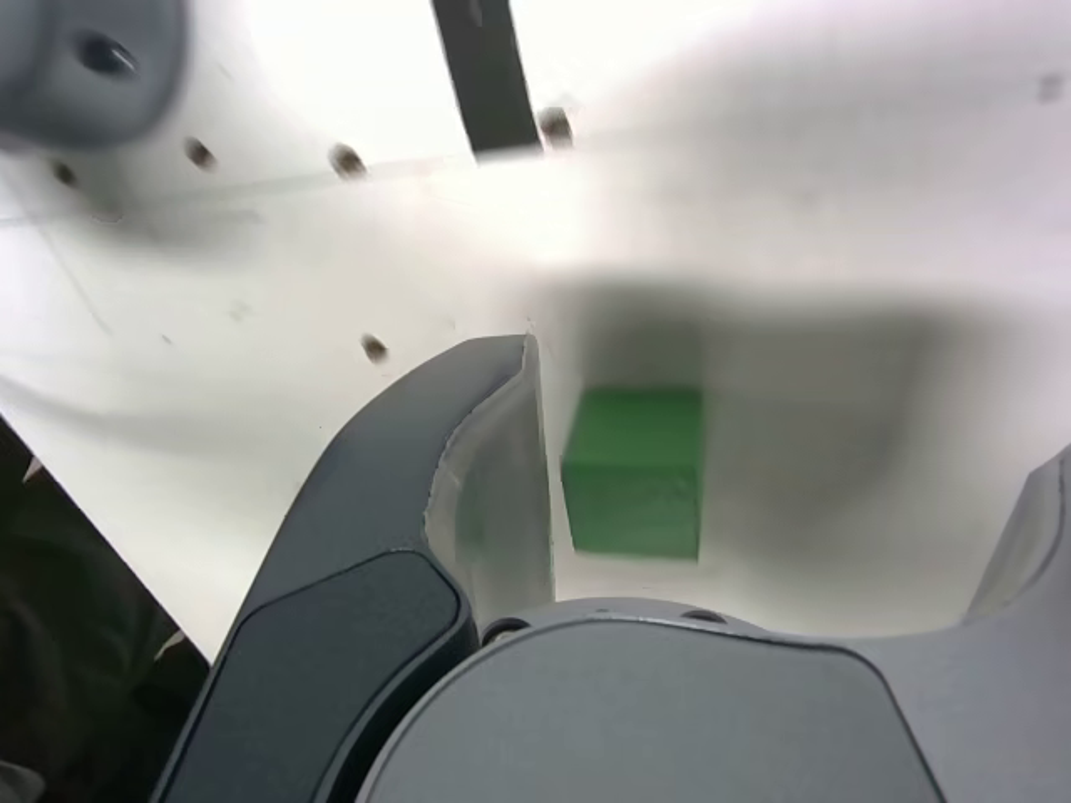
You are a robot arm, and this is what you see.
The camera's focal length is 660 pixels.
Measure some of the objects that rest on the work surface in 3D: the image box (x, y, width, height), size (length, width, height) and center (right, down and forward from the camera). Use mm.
- green cube: [562, 390, 141, 169], [39, 36, 40], [34, 21, 211] mm

